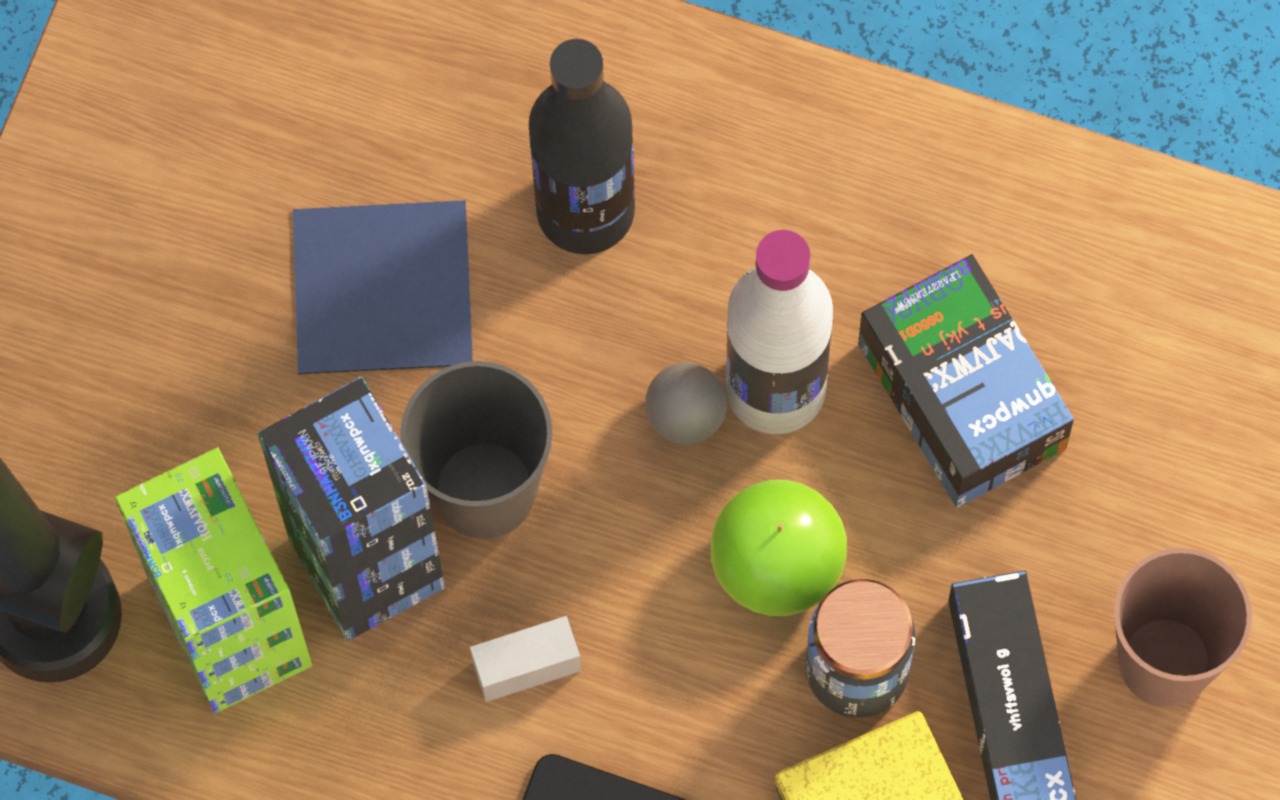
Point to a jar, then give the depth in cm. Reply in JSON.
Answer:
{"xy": [860, 648], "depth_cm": 263.6}

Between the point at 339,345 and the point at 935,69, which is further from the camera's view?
the point at 935,69

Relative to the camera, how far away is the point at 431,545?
2659 mm

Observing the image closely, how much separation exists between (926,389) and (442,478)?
11.52 inches

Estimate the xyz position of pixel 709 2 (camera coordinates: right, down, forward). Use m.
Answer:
(0.057, -0.328, 3.853)

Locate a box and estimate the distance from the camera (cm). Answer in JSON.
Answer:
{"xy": [964, 380], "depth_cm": 272.5}

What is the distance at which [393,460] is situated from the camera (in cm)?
255.7

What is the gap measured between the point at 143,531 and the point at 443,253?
317 mm

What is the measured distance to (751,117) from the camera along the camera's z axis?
2.84 meters

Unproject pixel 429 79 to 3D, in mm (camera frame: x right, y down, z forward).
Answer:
(-129, -196, 2851)

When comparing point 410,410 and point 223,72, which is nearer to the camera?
point 410,410

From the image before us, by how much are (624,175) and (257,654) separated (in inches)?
13.87

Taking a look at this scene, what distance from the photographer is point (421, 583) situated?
2.72 m

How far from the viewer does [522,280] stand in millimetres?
2810

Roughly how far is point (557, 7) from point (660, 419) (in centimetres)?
28.8

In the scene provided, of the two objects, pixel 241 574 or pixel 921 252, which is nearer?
pixel 241 574

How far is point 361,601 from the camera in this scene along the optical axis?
268.3 cm

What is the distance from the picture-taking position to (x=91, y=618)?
271.1cm

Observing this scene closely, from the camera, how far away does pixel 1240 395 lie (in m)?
2.78
